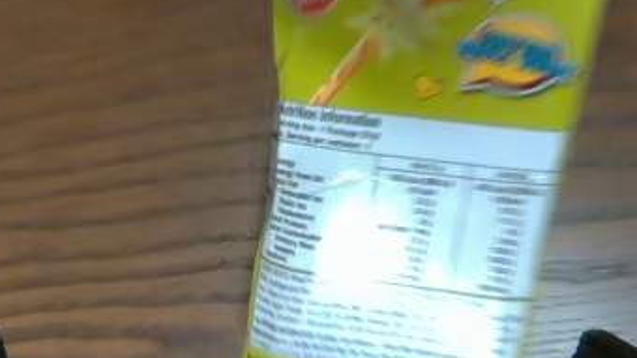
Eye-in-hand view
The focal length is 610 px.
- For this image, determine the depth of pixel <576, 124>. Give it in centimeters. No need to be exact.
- 18 cm
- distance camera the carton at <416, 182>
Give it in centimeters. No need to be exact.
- 15 cm
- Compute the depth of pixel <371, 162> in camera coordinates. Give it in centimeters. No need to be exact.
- 15 cm
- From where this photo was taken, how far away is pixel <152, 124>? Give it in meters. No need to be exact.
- 0.19 m
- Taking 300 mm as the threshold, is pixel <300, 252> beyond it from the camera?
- No
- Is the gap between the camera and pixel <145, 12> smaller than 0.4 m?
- Yes
